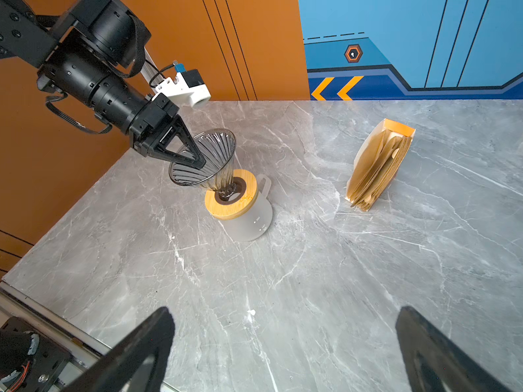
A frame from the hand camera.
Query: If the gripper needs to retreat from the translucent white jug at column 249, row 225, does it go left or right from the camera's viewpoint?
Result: Right.
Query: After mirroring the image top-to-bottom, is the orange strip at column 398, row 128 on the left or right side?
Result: Right.
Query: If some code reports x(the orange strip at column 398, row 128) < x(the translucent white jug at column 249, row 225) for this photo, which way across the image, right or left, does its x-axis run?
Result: Left.
